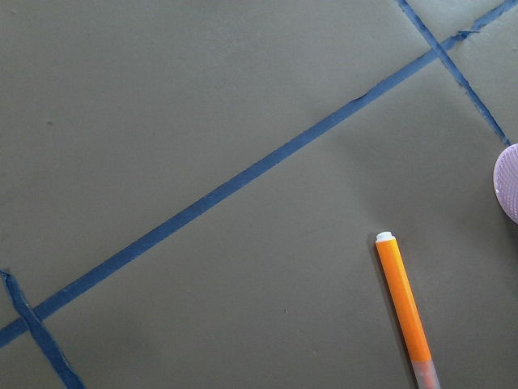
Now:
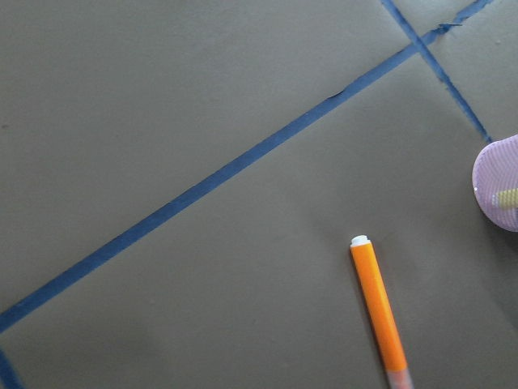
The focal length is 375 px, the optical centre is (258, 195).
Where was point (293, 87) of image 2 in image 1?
[319, 89]
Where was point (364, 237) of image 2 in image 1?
[389, 233]
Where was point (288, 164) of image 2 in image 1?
[315, 163]
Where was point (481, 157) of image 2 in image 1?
[502, 160]
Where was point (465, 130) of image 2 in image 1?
[484, 133]
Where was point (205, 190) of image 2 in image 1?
[237, 186]
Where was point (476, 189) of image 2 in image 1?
[497, 190]
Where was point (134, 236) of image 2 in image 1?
[171, 228]
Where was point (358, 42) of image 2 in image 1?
[381, 48]
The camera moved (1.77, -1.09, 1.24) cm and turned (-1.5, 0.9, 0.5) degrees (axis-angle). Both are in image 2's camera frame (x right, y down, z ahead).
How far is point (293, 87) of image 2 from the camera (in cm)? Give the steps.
In image 1: (319, 89)
Lens distortion: small
With the camera's turn undone = (319, 89) rotated by (1.5, -0.9, -0.5) degrees = (312, 78)
Parallax in x = 312 - 293 = 19 px
Pixels from centre = 312 - 258 = 54 px
Depth = (focal length * move right - pixels from centre * move ahead) / parallax = (375 * 1.77 - 54 * 1.24) / 19 = (663.75 - 66.96) / 19 = 596.79 / 19 = 31.4 cm
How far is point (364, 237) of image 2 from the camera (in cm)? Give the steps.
In image 1: (389, 233)
Lens distortion: small
With the camera's turn undone = (389, 233) rotated by (1.5, -0.9, -0.5) degrees = (382, 222)
Parallax in x = 382 - 364 = 18 px
Pixels from centre = 382 - 258 = 124 px
Depth = (focal length * move right - pixels from centre * move ahead) / parallax = (375 * 1.77 - 124 * 1.24) / 18 = (663.75 - 153.76) / 18 = 509.99 / 18 = 28.3 cm
